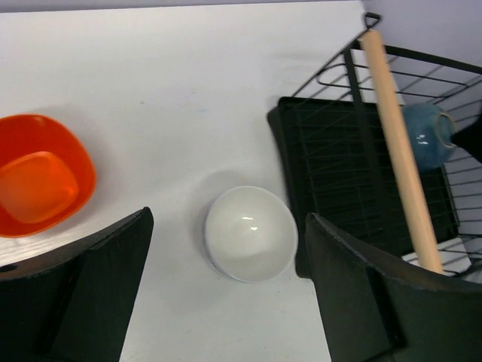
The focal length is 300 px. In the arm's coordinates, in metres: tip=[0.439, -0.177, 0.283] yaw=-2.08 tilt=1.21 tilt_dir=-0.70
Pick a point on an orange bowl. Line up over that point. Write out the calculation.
Orange bowl: pixel (47, 173)
Going straight down, the gripper lands at: (142, 246)
Offset right in the picture ~ -0.119 m
Offset up in the picture ~ 0.079 m
Picture right, in the arm's axes = (cos(yaw), sin(yaw)) = (cos(-2.08), sin(-2.08)) = (-0.487, -0.873)
Picture up, in the arm's axes = (-sin(yaw), cos(yaw)) = (0.873, -0.487)
Move = offset right * picture right + offset up * picture up = -0.119 * (-0.487, -0.873) + 0.079 * (0.873, -0.487) = (0.127, 0.065) m
Goal = tip + move = (0.439, -0.177) + (0.127, 0.065) = (0.566, -0.112) m
Distance to move = sqrt(0.127**2 + 0.065**2) = 0.143 m
Lined up before moving (within 0.02 m)? 0.143 >= 0.02, so no
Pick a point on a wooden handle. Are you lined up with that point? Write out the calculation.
Wooden handle: pixel (409, 184)
Going straight down, the gripper lands at: (142, 246)
Offset right in the picture ~ 0.203 m
Offset up in the picture ~ 0.054 m
Picture right, in the arm's axes = (cos(yaw), sin(yaw)) = (cos(-2.08), sin(-2.08)) = (-0.487, -0.873)
Picture up, in the arm's axes = (-sin(yaw), cos(yaw)) = (0.873, -0.487)
Move = offset right * picture right + offset up * picture up = 0.203 * (-0.487, -0.873) + 0.054 * (0.873, -0.487) = (-0.052, -0.204) m
Goal = tip + move = (0.439, -0.177) + (-0.052, -0.204) = (0.387, -0.381) m
Distance to move = sqrt((-0.052)**2 + (-0.204)**2) = 0.211 m
Lined up (within 0.02 m)? 0.211 >= 0.02, so no
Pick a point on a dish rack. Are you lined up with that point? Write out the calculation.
Dish rack: pixel (327, 130)
Going straight down, the gripper lands at: (142, 246)
Offset right in the picture ~ 0.290 m
Offset up in the picture ~ 0.213 m
Picture right, in the arm's axes = (cos(yaw), sin(yaw)) = (cos(-2.08), sin(-2.08)) = (-0.487, -0.873)
Picture up, in the arm's axes = (-sin(yaw), cos(yaw)) = (0.873, -0.487)
Move = offset right * picture right + offset up * picture up = 0.290 * (-0.487, -0.873) + 0.213 * (0.873, -0.487) = (0.045, -0.357) m
Goal = tip + move = (0.439, -0.177) + (0.045, -0.357) = (0.484, -0.534) m
Distance to move = sqrt(0.045**2 + (-0.357)**2) = 0.360 m
Lined up (within 0.02 m)? 0.360 >= 0.02, so no
